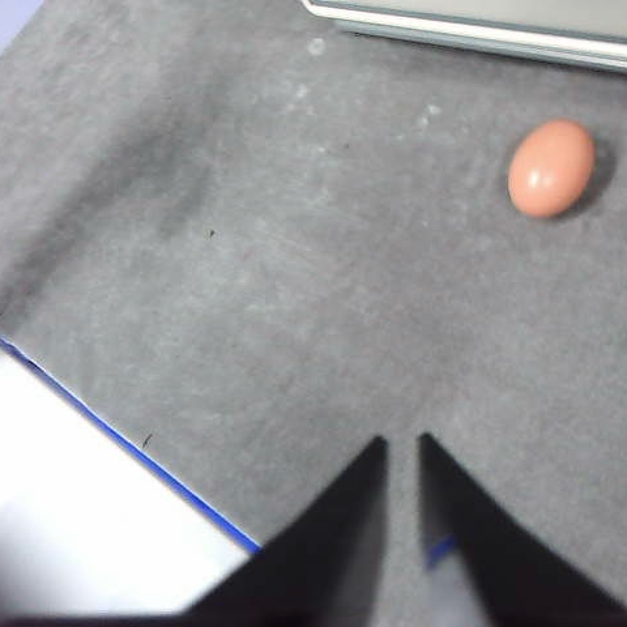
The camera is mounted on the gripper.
* **tool-frame planar fingertip move to the egg at pixel [550, 169]:** right by 0.08 m, then up by 0.03 m
